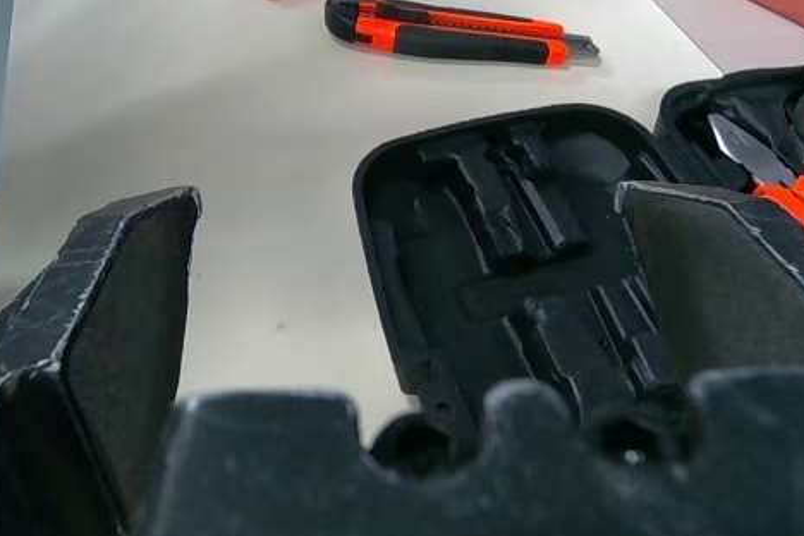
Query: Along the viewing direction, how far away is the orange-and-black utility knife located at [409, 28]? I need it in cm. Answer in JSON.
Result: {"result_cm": 35.6}
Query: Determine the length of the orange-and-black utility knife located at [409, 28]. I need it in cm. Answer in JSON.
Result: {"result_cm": 14.6}
